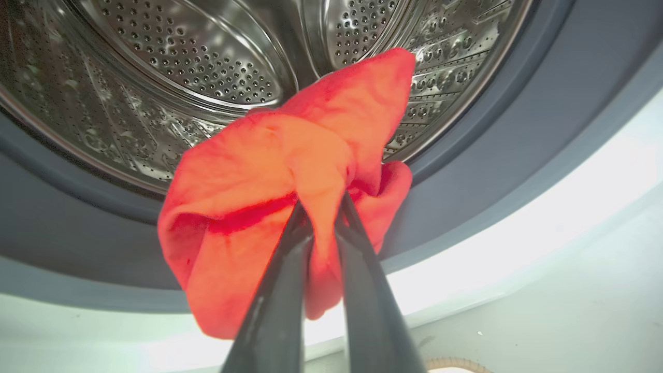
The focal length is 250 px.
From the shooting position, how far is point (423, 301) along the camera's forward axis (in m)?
0.263

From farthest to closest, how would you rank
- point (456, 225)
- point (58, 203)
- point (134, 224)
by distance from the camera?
point (456, 225) > point (134, 224) > point (58, 203)

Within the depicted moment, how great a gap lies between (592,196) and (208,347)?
0.320 meters

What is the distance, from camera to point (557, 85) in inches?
6.19

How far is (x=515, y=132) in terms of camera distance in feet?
0.603

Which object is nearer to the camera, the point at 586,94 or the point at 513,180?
the point at 586,94

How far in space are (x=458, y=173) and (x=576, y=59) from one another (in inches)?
4.07

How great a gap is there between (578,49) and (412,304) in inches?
9.76

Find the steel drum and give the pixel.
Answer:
(206,67)

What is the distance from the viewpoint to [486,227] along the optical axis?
0.595 ft

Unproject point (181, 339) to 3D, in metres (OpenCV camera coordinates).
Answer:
(-0.124, 0.134, 0.210)

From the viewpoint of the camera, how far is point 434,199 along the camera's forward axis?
21.7 cm

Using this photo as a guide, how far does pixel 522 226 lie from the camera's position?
191mm

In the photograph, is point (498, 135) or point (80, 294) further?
point (498, 135)

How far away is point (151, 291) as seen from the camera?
0.157m

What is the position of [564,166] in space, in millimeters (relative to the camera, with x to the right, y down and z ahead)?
(145, -8, 153)

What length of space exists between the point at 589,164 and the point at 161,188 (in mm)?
283

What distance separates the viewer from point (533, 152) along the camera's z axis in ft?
0.561
